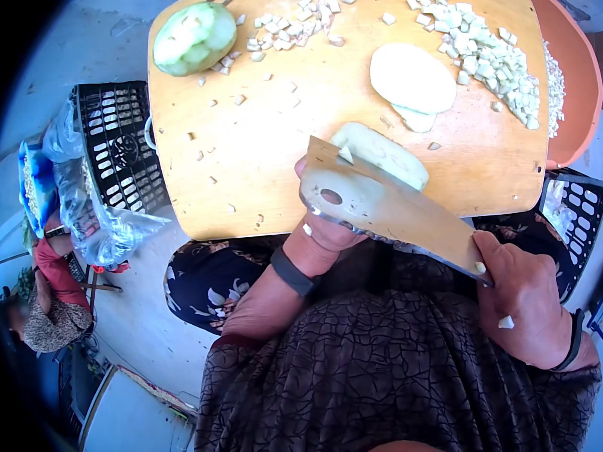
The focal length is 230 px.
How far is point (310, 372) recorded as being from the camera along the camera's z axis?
0.180 meters

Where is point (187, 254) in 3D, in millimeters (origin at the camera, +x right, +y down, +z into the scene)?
(-161, 38, 296)

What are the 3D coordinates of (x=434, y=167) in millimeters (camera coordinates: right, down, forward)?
(164, -76, 251)

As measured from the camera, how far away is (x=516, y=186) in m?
0.230

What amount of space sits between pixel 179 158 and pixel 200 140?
0.047 meters

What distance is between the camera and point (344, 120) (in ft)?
0.804

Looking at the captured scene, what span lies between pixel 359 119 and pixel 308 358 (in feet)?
0.855

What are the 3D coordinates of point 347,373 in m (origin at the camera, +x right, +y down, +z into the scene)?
(0.034, 0.127, 0.167)

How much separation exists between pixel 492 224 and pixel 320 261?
0.282 meters

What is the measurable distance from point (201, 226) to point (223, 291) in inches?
4.56

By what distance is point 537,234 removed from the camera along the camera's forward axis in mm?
191

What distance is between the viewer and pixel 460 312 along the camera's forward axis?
7.78 inches

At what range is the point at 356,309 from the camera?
231 mm

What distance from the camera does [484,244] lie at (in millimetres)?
144

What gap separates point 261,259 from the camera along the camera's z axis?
34.7 centimetres

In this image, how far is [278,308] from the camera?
0.261 m
